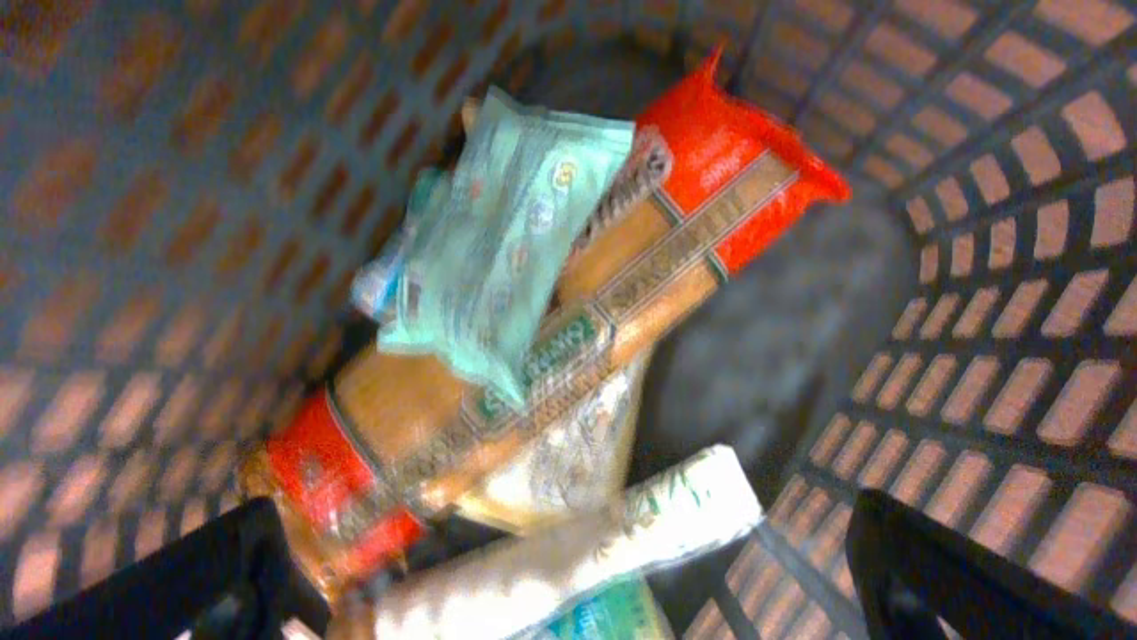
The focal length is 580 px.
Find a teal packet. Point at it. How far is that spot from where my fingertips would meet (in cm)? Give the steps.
Where the fingertips would meet: at (563, 525), depth ≈ 9.5 cm
Teal packet: at (542, 159), depth ≈ 22.8 cm
Forward = object depth − fingertip depth = 22.8 − 9.5 = 13.3 cm
Right of the fingertips ≈ -0.9 cm
Down from the fingertips ≈ -9.7 cm
Distance = √(forward² + right² + down²) = √(13.3² + (-0.9)² + (-9.7)²) = 16.5 cm
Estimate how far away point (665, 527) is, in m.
0.240
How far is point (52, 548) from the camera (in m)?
0.211
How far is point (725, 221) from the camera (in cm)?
24.6
